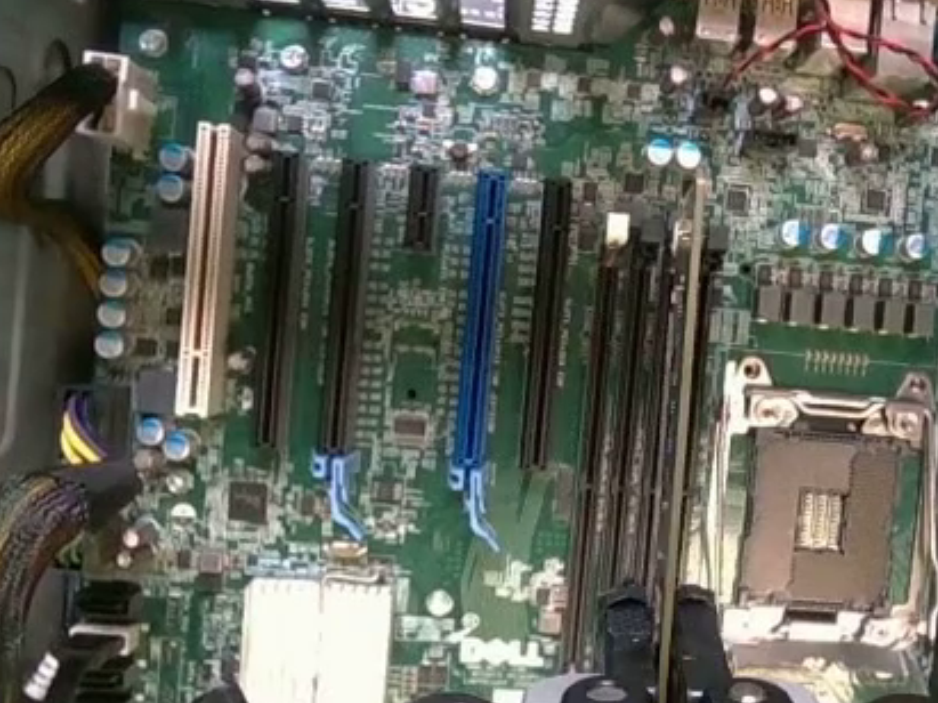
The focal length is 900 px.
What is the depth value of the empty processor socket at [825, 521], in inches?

About 11.6in from the camera.

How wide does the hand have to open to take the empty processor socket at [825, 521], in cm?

Around 4.8cm, I'd say.

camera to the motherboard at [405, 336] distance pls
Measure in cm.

The motherboard at [405, 336] sits about 28.1cm away.

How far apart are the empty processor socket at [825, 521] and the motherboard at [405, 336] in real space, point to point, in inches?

About 5.8in, straight-line.

